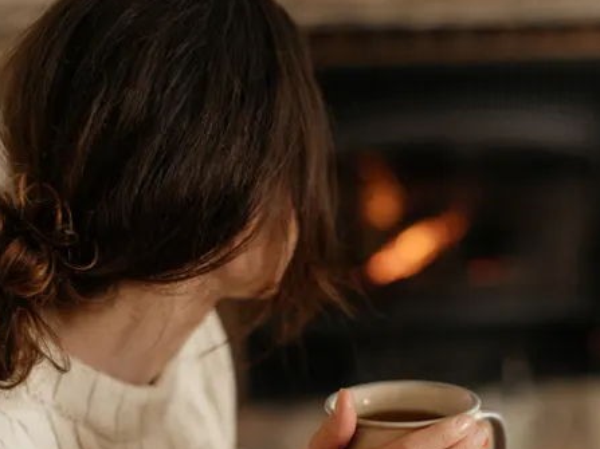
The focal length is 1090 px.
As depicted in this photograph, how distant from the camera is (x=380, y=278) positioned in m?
1.91

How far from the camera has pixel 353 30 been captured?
6.06ft

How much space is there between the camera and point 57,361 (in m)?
0.82

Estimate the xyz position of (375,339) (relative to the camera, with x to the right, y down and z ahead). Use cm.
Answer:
(13, 21, 194)

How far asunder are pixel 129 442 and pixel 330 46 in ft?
3.58

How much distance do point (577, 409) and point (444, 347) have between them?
29 centimetres

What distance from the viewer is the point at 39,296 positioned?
763 millimetres

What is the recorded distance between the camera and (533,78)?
1870 mm

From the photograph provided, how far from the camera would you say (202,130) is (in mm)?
758

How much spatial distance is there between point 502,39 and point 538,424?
714mm

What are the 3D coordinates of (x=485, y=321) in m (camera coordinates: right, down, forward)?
(0.33, 0.17, 1.94)

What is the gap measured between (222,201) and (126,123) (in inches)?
3.3

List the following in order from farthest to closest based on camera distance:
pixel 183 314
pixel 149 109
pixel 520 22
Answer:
1. pixel 520 22
2. pixel 183 314
3. pixel 149 109

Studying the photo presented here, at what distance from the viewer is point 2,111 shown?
0.88 m

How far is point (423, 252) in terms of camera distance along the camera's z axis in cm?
192

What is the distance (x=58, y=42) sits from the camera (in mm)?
790

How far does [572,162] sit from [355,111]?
0.40 m

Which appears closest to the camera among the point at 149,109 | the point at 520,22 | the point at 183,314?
the point at 149,109

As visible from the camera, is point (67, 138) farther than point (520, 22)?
No

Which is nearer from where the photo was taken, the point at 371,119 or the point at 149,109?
the point at 149,109

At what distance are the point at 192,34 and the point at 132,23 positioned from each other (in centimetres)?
4

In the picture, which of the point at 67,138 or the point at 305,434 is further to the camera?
the point at 305,434

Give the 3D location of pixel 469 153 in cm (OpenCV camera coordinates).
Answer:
(30, -13, 191)
